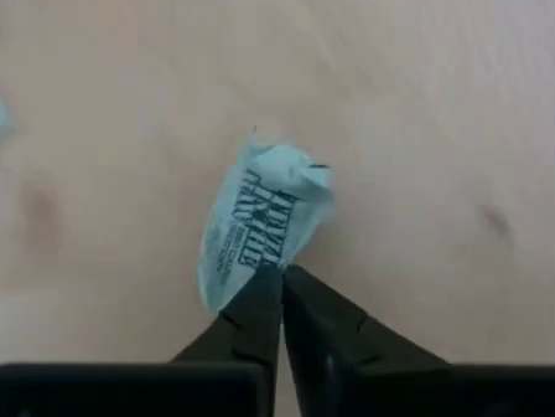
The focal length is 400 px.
the point at 341,341 compared to the point at 169,346, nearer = The point at 341,341.
real distance the point at 341,341 to the point at 399,349 = 0.3 inches.
depth gap the point at 442,57 vs the point at 353,341 = 2.1 inches.
the point at 399,349 z distance from camera = 2.5 inches.
